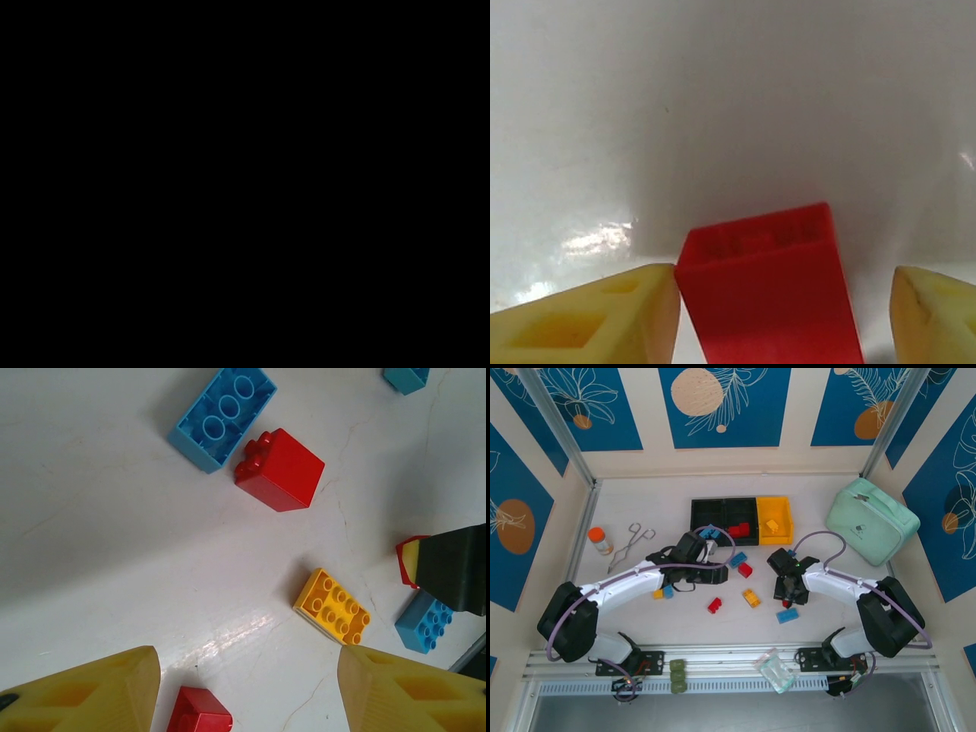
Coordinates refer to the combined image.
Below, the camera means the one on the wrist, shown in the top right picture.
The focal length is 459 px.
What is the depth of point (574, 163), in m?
0.096
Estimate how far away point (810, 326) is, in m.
0.088
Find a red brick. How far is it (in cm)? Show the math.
Pixel: (774, 311)
Endpoints: (694, 331), (848, 296)
Size in the image = √((848 − 694)² + (331 − 296)²) = 158 px
Physical size ≈ 3.1 cm
Depth = focal length × physical size / size in the image = 459 × 3.1 / 158 = 9.0 cm
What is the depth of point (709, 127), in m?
0.093
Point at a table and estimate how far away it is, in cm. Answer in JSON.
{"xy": [783, 20], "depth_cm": 8.6}
